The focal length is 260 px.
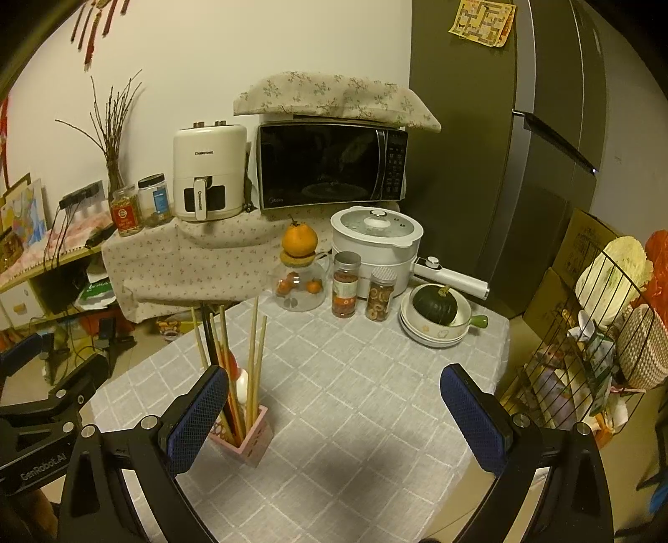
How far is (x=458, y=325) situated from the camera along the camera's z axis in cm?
50.2

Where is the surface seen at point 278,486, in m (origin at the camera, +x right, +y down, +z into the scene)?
(-0.086, 0.291, 0.301)

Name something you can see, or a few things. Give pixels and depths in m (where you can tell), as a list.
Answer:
- table [355,400]: 0.439 m
- wire rack [585,342]
- white pot [375,246]: 0.560 m

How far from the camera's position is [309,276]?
1.981 ft

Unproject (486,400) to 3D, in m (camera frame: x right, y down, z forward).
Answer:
(0.055, 0.039, 0.076)

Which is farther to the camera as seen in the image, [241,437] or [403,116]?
[403,116]

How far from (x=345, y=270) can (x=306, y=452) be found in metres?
0.362

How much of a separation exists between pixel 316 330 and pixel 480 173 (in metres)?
0.674

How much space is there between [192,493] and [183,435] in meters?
0.372

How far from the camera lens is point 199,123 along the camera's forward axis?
22.01 inches

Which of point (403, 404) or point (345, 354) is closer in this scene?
point (403, 404)

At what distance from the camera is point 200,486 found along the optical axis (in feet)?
0.906

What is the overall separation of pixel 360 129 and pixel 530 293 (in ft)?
3.213

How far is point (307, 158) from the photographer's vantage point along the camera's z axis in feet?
2.081

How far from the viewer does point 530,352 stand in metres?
0.854

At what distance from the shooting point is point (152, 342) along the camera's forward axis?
80.9 cm

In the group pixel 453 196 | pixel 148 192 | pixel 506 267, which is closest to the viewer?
pixel 148 192

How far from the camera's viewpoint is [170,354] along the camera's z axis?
0.477 m
